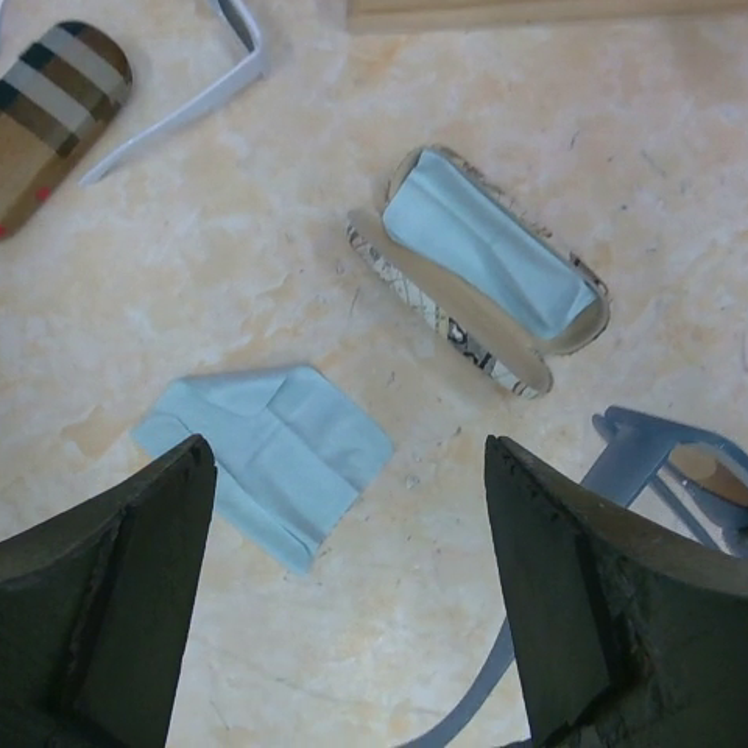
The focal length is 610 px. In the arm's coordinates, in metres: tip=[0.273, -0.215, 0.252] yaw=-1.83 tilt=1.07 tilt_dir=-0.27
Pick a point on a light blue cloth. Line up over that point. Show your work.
Light blue cloth: pixel (298, 451)
Spot straight below the gripper: (347, 481)
Error right in the image ≈ -0.030 m
Error up in the image ≈ 0.018 m
Image right, in the arm's axes = (cos(yaw), sin(yaw)) = (cos(-1.83), sin(-1.83)) = (-0.256, -0.967)
Image up, in the arm's axes = (-sin(yaw), cos(yaw)) = (0.967, -0.256)
Move = error right * image right + error up * image up = -0.030 * (-0.256, -0.967) + 0.018 * (0.967, -0.256) = (0.025, 0.024) m
New position = tip + move = (0.273, -0.215) + (0.025, 0.024) = (0.298, -0.191) m
Distance to move = sqrt(0.025^2 + 0.024^2) = 0.035 m
Lined up before moving (within 0.02 m)? 0.035 >= 0.02, so no
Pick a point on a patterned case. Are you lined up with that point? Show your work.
Patterned case: pixel (24, 136)
Spot straight below the gripper: (347, 481)
Error right in the image ≈ -0.199 m
Error up in the image ≈ 0.207 m
Image right, in the arm's axes = (cos(yaw), sin(yaw)) = (cos(-1.83), sin(-1.83)) = (-0.256, -0.967)
Image up, in the arm's axes = (-sin(yaw), cos(yaw)) = (0.967, -0.256)
Move = error right * image right + error up * image up = -0.199 * (-0.256, -0.967) + 0.207 * (0.967, -0.256) = (0.251, 0.139) m
New position = tip + move = (0.273, -0.215) + (0.251, 0.139) = (0.524, -0.076) m
Distance to move = sqrt(0.251^2 + 0.139^2) = 0.287 m
Lined up (within 0.02 m)? 0.287 >= 0.02, so no
